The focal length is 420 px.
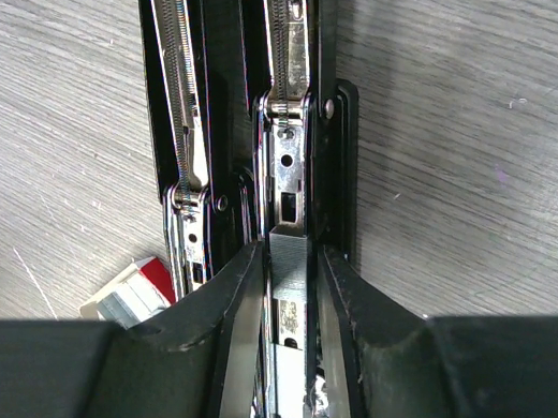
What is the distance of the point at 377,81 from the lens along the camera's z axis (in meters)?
0.135

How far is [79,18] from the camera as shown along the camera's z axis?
17.6 centimetres

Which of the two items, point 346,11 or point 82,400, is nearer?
point 82,400

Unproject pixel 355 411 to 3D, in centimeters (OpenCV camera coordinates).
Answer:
(1.2, 3.1, 6.4)

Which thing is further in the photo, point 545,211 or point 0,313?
point 0,313

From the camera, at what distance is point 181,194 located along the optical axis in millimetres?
151

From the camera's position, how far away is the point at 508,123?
0.123 metres

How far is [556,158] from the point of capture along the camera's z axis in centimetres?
12.1

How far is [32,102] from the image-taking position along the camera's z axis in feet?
0.685

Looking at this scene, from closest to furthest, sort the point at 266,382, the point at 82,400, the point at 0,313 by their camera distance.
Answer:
the point at 82,400
the point at 266,382
the point at 0,313

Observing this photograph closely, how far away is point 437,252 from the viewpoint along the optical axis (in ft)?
0.492

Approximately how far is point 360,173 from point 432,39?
50 mm

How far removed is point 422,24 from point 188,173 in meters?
0.089

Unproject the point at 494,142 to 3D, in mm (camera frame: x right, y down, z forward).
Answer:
(67, -21, 127)

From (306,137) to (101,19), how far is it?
0.352 ft

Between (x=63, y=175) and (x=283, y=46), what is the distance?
6.07 inches

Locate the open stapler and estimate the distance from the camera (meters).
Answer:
(293, 102), 0.124 meters

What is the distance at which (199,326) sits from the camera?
3.09 inches
